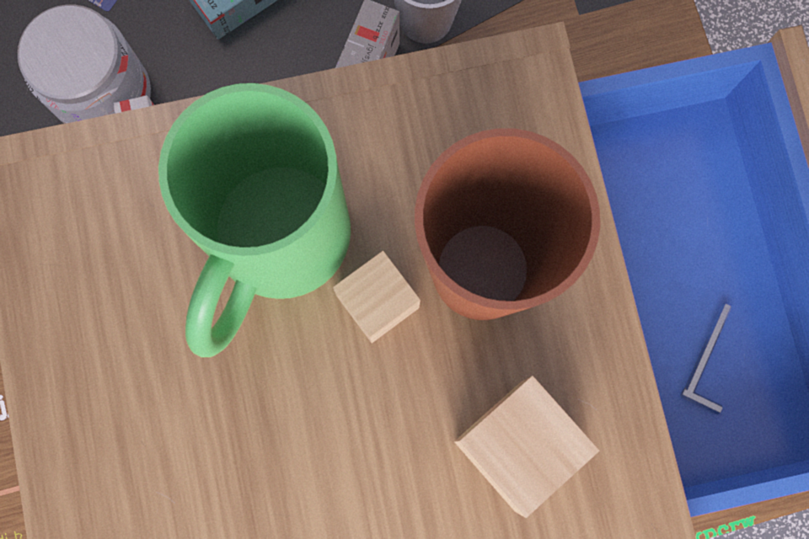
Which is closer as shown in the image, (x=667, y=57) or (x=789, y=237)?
(x=789, y=237)

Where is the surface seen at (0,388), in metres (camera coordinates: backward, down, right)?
(-0.840, 0.099, -0.335)

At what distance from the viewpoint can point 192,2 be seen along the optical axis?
34.75 inches

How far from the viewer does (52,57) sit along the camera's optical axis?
78.2 cm

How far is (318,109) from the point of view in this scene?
1.606 ft

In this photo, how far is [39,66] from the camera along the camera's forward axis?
78.1 cm

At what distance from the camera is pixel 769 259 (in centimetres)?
56.8

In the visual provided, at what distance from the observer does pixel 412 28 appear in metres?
0.86

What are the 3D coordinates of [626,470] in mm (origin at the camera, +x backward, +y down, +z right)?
(-461, 91, 101)

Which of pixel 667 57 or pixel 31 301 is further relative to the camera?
pixel 667 57

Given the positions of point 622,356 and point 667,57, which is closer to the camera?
point 622,356

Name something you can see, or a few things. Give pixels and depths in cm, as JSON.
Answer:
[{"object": "cup", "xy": [506, 222], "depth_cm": 46.3}, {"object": "mug", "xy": [253, 197], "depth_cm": 47.8}]

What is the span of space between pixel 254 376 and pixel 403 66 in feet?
0.54

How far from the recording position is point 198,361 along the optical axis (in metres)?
0.47

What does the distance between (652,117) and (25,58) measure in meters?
0.48

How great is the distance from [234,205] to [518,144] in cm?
15.9

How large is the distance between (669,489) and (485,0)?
21.88 inches

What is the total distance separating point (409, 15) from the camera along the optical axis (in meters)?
0.83
